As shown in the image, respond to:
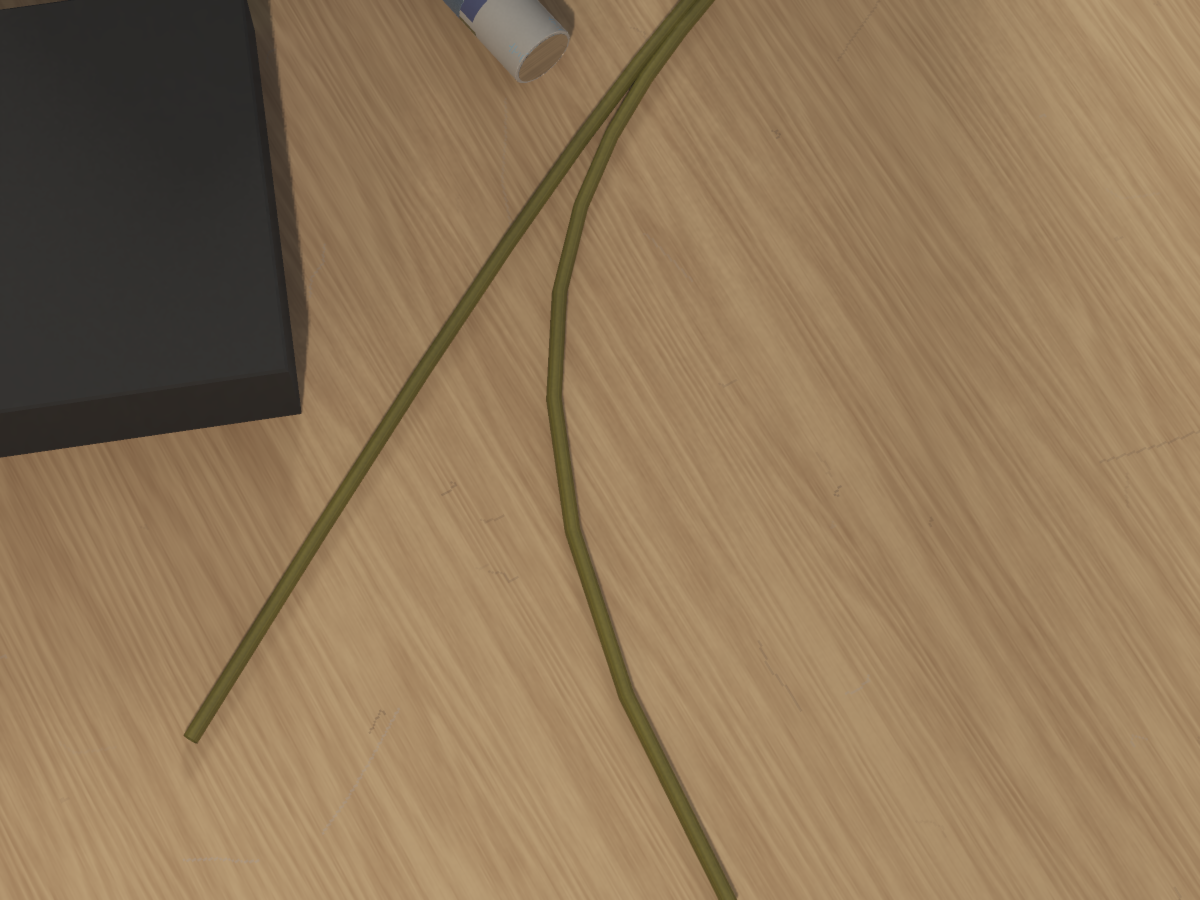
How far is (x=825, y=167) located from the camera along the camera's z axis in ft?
2.628

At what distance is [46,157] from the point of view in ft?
2.517

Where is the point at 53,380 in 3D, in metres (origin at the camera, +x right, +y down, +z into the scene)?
(-0.151, -0.019, 0.743)

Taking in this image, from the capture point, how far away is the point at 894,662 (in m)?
0.746

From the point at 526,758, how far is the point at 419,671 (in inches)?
1.53

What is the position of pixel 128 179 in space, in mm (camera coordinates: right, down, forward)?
(-134, -77, 765)

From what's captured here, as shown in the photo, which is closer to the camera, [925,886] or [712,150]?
[925,886]

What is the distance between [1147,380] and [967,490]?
6.3cm

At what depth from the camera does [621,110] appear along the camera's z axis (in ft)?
2.636

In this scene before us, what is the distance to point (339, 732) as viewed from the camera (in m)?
0.741

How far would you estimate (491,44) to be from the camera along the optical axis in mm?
801

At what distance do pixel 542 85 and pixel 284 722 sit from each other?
0.210m

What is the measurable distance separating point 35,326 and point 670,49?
0.208 m

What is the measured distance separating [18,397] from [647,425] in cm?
17.7

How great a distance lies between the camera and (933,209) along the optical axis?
796 mm

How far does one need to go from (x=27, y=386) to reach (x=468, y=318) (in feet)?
0.422

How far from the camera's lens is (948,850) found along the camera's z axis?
727 mm

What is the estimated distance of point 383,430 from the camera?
76.7 centimetres

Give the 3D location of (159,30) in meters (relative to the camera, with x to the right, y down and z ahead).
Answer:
(-0.128, -0.122, 0.782)
